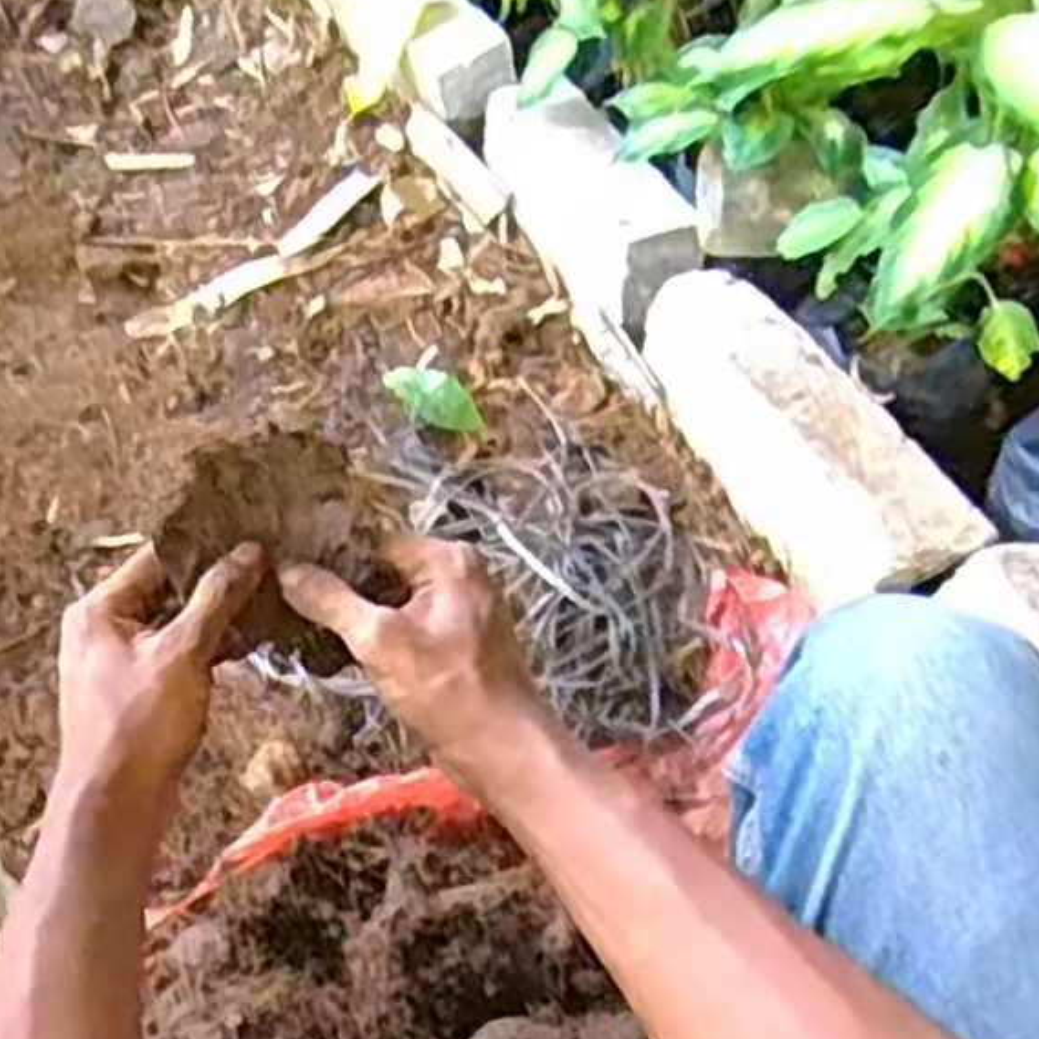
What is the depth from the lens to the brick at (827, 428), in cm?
98.0
